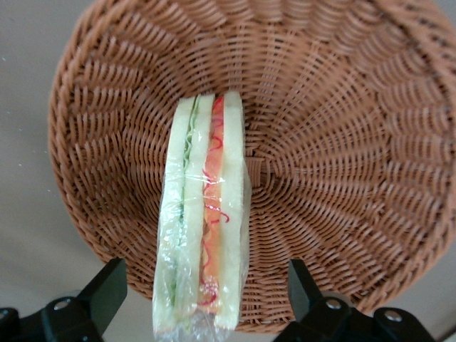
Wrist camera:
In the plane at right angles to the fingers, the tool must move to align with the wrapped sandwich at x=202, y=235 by 4 mm left and 17 mm up.
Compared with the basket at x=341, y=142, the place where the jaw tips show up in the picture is lower.
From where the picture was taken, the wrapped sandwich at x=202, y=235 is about 160 mm away.
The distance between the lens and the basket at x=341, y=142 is 213 mm.
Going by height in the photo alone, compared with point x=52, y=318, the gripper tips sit higher.
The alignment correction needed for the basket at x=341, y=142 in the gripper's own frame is 99 mm right and 68 mm up.
